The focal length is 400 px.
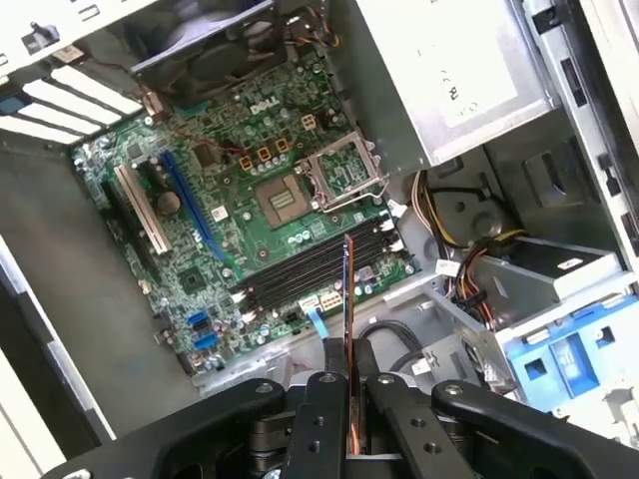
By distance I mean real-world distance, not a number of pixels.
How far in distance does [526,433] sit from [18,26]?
27.3 centimetres

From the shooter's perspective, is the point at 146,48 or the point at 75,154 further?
the point at 75,154

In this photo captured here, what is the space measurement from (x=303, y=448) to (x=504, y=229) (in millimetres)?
357

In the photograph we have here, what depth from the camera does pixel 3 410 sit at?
208 millimetres

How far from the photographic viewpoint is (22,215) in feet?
0.89

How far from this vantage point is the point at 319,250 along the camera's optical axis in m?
0.36

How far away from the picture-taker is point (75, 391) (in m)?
0.22

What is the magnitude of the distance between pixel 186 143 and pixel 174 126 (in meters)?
0.02

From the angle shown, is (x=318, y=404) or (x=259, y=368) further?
(x=259, y=368)

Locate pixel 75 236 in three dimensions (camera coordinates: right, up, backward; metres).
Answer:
(-0.200, 0.007, -0.319)

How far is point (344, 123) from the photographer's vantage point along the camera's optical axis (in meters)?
0.36

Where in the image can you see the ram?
[348, 300]

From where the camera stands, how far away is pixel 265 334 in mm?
371

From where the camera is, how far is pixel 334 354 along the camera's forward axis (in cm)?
15.3

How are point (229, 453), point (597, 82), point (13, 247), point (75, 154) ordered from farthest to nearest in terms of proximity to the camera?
point (75, 154) > point (13, 247) > point (597, 82) > point (229, 453)

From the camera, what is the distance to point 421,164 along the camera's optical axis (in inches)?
9.38

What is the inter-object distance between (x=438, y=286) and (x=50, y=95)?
13.71 inches

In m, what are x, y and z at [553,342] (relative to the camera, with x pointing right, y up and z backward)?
(0.133, -0.056, -0.224)
